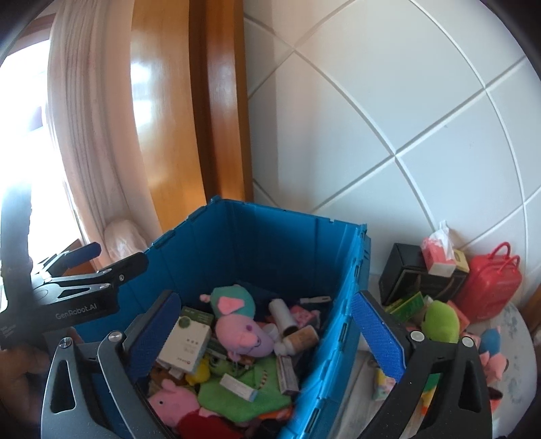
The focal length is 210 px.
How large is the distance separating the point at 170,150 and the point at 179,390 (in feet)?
2.210

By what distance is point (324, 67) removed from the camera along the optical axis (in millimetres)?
439

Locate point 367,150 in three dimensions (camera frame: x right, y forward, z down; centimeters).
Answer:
(29.5, 52.8, -23.5)

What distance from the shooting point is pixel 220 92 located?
1.600 ft

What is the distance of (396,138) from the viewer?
0.471 meters

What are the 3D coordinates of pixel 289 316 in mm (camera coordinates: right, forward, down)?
(56, 485, 213)

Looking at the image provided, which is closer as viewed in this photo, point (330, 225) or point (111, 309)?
point (111, 309)

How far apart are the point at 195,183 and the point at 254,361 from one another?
538mm

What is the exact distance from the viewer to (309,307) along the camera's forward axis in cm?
56.1

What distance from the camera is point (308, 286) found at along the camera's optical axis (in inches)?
23.42

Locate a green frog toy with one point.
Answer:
[441,321]

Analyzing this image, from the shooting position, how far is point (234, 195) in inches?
26.07

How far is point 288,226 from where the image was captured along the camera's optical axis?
0.532 meters

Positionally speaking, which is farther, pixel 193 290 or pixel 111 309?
pixel 193 290

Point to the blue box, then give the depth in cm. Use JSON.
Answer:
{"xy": [271, 243], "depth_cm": 57.3}

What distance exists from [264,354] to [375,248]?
1.725 feet

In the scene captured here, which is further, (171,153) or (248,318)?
(171,153)

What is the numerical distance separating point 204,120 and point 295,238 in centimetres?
44.2

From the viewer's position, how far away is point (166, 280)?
40.1cm
